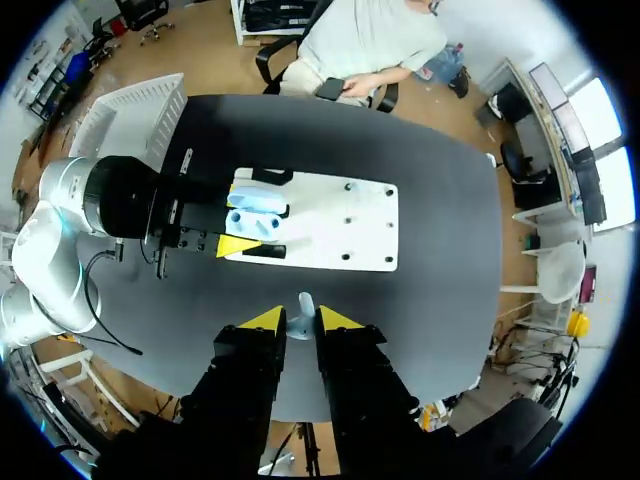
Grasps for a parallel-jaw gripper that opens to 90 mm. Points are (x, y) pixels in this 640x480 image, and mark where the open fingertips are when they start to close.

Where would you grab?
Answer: [[271, 191], [274, 169]]

